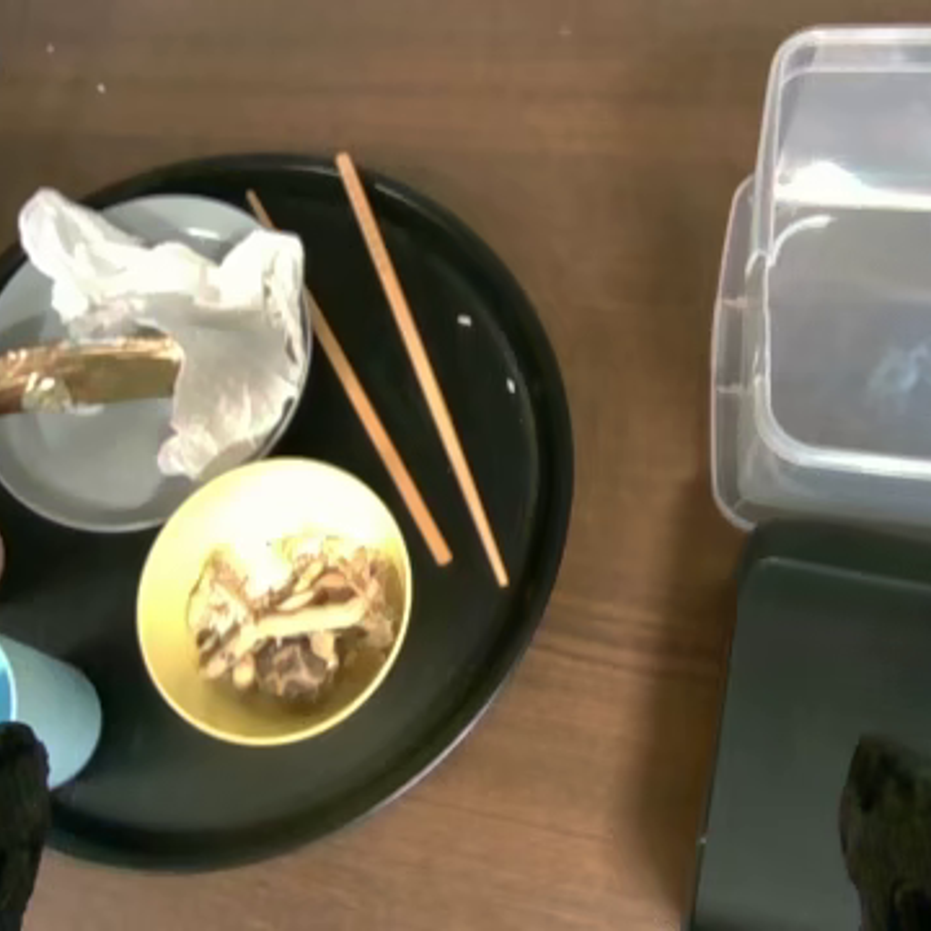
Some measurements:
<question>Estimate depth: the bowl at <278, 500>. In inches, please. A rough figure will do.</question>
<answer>15 inches</answer>
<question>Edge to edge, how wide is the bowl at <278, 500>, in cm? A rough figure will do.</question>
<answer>12 centimeters</answer>
